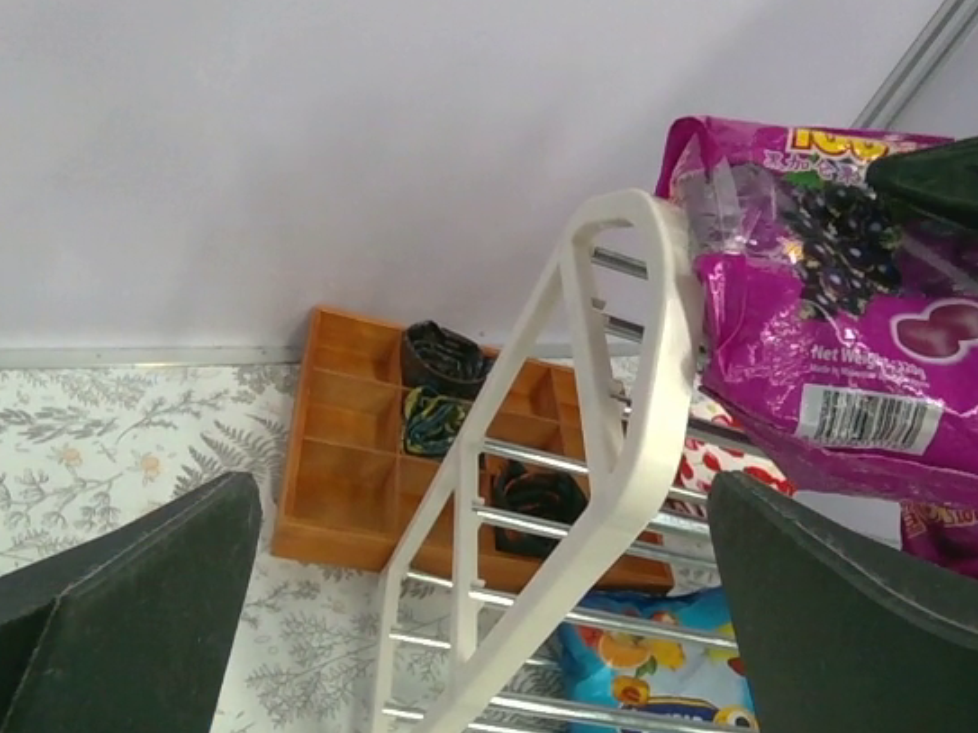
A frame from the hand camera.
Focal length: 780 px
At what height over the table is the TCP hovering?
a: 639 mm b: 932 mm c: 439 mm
c
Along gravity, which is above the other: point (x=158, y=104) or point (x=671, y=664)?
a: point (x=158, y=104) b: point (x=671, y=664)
a
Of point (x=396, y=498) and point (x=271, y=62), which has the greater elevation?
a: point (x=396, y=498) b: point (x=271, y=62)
b
